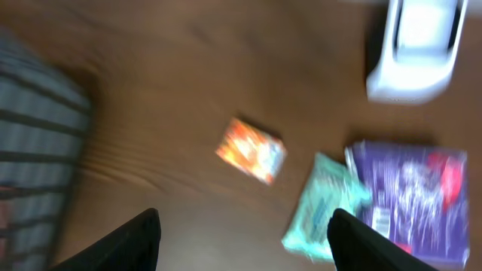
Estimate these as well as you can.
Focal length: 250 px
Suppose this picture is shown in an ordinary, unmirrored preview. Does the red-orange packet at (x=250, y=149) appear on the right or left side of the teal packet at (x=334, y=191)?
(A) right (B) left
(B)
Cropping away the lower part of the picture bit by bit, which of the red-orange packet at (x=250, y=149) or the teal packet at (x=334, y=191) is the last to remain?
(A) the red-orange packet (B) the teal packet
(A)
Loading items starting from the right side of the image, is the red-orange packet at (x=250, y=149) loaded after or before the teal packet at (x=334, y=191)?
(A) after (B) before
(A)
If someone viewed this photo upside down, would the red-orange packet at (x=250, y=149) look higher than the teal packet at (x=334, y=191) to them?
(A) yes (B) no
(B)
